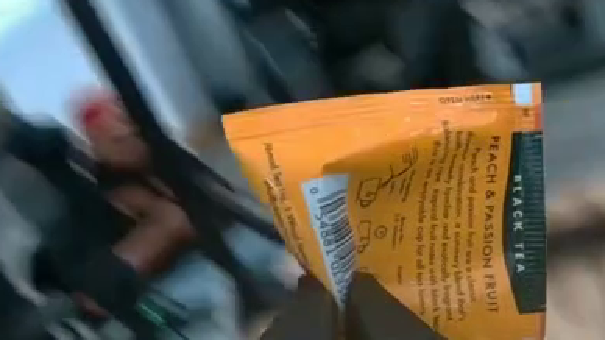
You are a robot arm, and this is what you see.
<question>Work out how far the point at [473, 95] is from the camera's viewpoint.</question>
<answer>Approx. 11.2cm</answer>
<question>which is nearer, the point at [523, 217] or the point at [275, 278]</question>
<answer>The point at [523, 217]</answer>
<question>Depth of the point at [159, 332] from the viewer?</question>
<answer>Approx. 89.5cm</answer>
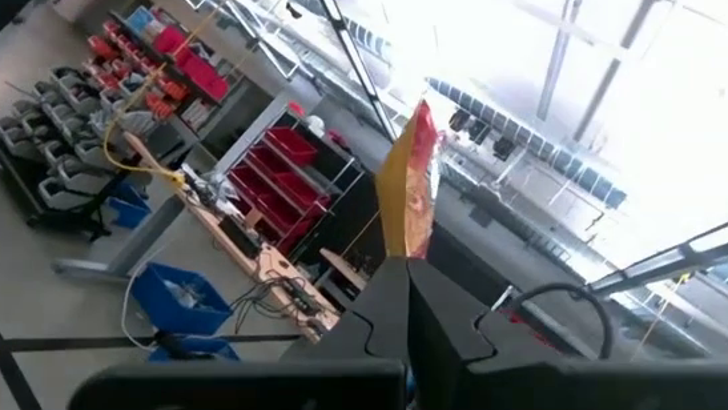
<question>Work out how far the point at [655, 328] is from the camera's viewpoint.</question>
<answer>Approx. 414.1cm</answer>
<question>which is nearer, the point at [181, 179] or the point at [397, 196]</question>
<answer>The point at [397, 196]</answer>
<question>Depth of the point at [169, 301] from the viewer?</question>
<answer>Approx. 256.8cm</answer>
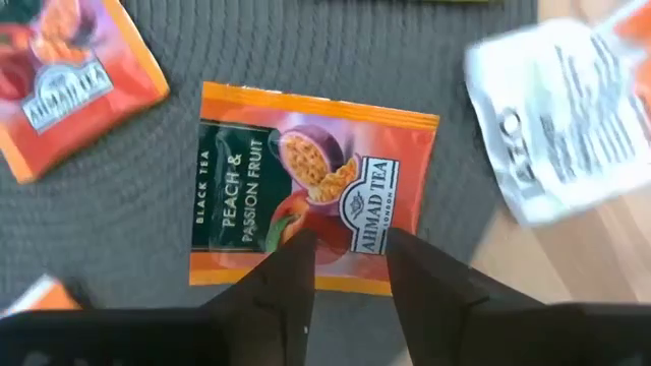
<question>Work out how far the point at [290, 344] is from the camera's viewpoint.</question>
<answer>Approx. 6.3cm</answer>
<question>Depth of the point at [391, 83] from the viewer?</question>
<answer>Approx. 11.8cm</answer>
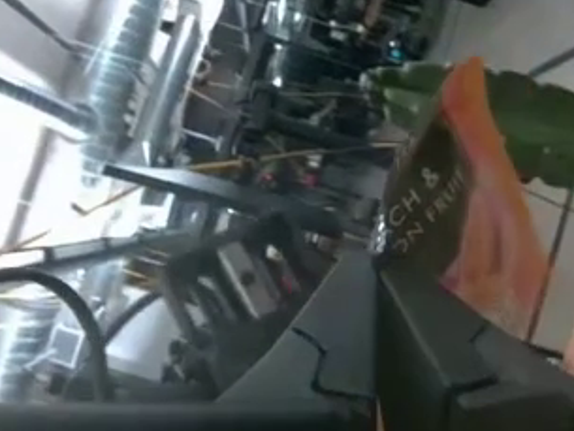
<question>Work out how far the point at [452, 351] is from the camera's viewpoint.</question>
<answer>Approx. 6.9cm</answer>
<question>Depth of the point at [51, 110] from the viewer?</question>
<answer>Approx. 375.0cm</answer>
